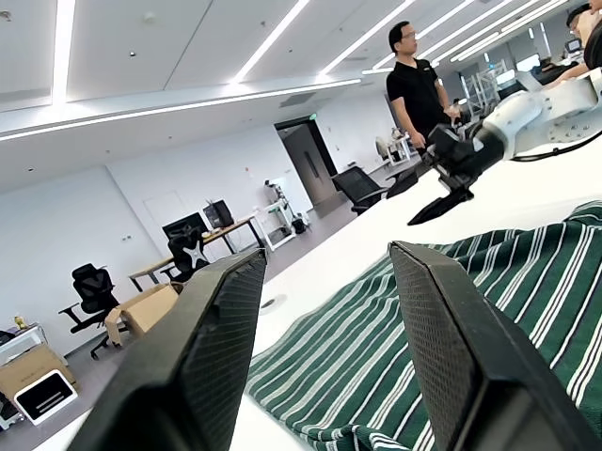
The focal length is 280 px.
**Depth check: is the spot at pixel (351, 321) in front of the spot at pixel (456, 298) from the camera's point of view? Write 1 for yes and 0 for no.**
0

**Would you say the spot at pixel (443, 431) sits under 0.1m away from the camera? Write 1 for yes and 0 for no.**
1

**Say which is nearer to the lens: the spot at pixel (491, 265) or the spot at pixel (419, 276).**
The spot at pixel (419, 276).

**What's the distance to the spot at pixel (558, 431) from the camera position?**
Roughly 0.043m.

**Please report the distance between the lens and the spot at pixel (546, 245).**
Roughly 0.321m.

**Q: distance between the spot at pixel (491, 265) and the spot at pixel (419, 276)?**
Roughly 0.327m.

